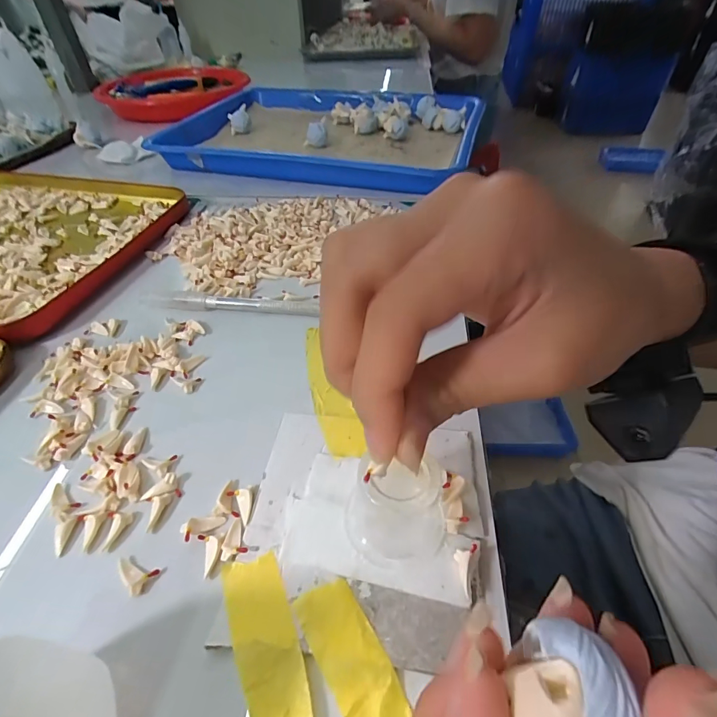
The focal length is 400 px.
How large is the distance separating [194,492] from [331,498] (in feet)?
0.20

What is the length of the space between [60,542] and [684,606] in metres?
0.32

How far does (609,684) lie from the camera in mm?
71

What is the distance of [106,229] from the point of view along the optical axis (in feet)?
1.09

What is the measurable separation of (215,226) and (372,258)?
25.6cm

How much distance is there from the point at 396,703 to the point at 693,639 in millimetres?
198

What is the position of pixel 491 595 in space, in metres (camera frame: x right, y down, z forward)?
(0.047, 0.083, 0.143)

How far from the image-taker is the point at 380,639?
5.20 inches

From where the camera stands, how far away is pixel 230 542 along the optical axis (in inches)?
6.09

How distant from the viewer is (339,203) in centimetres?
34.8

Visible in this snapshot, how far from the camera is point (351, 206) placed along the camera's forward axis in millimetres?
348

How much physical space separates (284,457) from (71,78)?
2.737 ft

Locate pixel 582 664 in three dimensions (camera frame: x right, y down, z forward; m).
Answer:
(0.040, 0.055, 0.074)

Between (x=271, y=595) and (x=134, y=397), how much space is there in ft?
0.42

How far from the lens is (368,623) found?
135mm

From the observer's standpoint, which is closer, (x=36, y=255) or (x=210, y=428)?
(x=210, y=428)

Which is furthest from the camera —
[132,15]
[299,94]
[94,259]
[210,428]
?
[132,15]

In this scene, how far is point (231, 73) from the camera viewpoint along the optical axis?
0.65m

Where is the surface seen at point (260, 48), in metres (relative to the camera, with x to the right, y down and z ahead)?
(-0.256, -0.814, 1.021)

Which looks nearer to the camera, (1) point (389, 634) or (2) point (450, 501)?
(1) point (389, 634)

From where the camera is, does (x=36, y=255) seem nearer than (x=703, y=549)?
No

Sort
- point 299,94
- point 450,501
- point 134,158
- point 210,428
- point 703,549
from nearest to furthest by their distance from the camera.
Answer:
point 450,501 < point 210,428 < point 703,549 < point 134,158 < point 299,94

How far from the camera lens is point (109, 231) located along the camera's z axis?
333 mm
